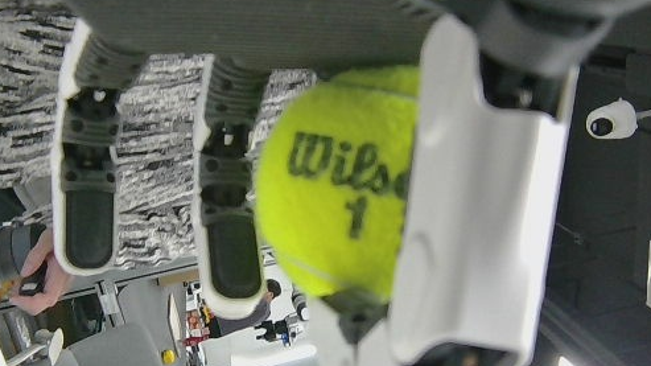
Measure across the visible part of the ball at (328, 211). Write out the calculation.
Actual span ≈ 3.9 cm
Edges: (318, 296), (345, 73)
Span in pixels = sqrt((345 - 318)^2 + (296 - 73)^2) = 225 px
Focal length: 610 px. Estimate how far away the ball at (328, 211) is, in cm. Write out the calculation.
Distance from the camera = focal length * actual span / span in pixels = 610 * 3.9 / 225 = 10.6 cm
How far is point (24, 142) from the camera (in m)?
0.97
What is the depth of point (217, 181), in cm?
19.5
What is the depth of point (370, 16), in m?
0.09
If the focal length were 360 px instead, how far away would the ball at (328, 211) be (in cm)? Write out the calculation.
Distance from the camera = focal length * actual span / span in pixels = 360 * 3.9 / 225 = 6.2 cm
